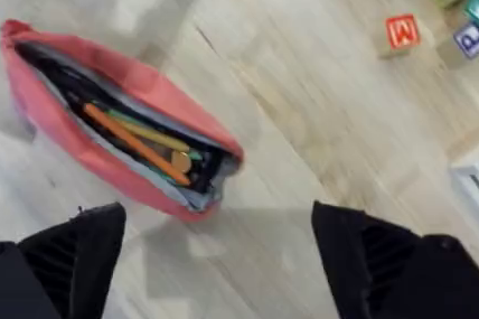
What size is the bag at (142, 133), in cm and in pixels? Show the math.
Actual span ≈ 22.2 cm
Edges: (1, 38), (222, 187)
Span in the image = √((222 − 1)² + (187 − 38)²) = 267 px
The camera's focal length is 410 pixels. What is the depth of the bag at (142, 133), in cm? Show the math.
Distance from the camera = focal length × actual span / span in the image = 410 × 22.2 / 267 = 34.1 cm
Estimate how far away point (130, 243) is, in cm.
40.9
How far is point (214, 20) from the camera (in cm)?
41.5
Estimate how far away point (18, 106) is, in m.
0.40
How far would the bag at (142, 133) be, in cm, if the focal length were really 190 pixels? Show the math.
Distance from the camera = focal length × actual span / span in the image = 190 × 22.2 / 267 = 15.8 cm
